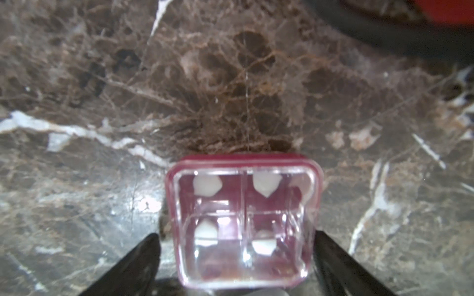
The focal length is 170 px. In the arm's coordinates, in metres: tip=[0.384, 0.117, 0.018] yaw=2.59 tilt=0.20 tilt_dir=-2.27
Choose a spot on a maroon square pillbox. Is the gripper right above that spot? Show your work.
Maroon square pillbox: at (243, 223)
Spot straight below the gripper: (237, 241)
Offset right in the picture ≈ 0.003 m
Offset up in the picture ≈ 0.012 m
Picture right, in the arm's axes = (cos(yaw), sin(yaw)) = (cos(2.59), sin(2.59)) = (-0.852, 0.524)
Picture up, in the arm's axes = (-sin(yaw), cos(yaw)) = (-0.524, -0.852)
Move = offset right · picture right + offset up · picture up = 0.003 · (-0.852, 0.524) + 0.012 · (-0.524, -0.852) = (-0.009, -0.009) m
Target = tip + move = (0.384, 0.117) + (-0.009, -0.009) = (0.375, 0.108) m
Distance to move = √((-0.009)² + (-0.009)²) = 0.013 m
Lined up (within 0.02 m)? 0.013 < 0.02, so yes
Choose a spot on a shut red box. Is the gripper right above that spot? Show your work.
Shut red box: at (243, 205)
Spot straight below the gripper: (237, 241)
Offset right in the picture ≈ 0.003 m
Offset up in the picture ≈ 0.022 m
Picture right, in the arm's axes = (cos(yaw), sin(yaw)) = (cos(2.59), sin(2.59)) = (-0.852, 0.524)
Picture up, in the arm's axes = (-sin(yaw), cos(yaw)) = (-0.524, -0.852)
Move = offset right · picture right + offset up · picture up = 0.003 · (-0.852, 0.524) + 0.022 · (-0.524, -0.852) = (-0.014, -0.017) m
Target = tip + move = (0.384, 0.117) + (-0.014, -0.017) = (0.370, 0.100) m
Distance to move = √((-0.014)² + (-0.017)²) = 0.022 m
Lined up (within 0.02 m)? 0.022 ≥ 0.02, so no
